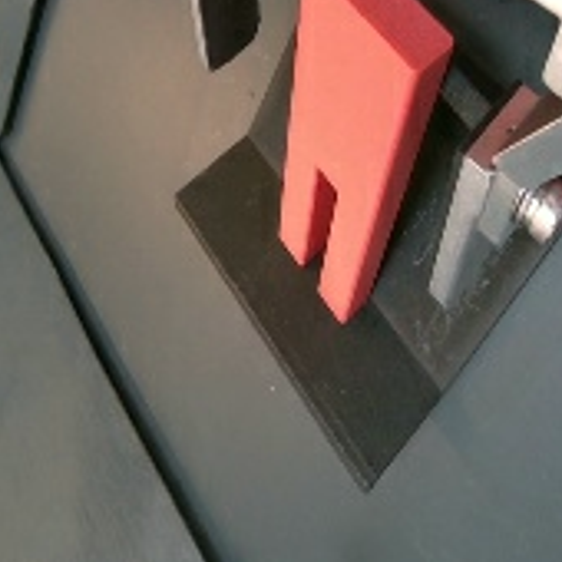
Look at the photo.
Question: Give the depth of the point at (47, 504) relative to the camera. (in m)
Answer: 0.292

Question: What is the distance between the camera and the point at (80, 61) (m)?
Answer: 0.308

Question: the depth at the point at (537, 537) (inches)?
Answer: 7.3

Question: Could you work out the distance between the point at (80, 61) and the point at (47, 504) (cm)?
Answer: 19.1

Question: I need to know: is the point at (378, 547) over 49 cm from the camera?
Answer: No.

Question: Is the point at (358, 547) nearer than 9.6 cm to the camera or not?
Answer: No.

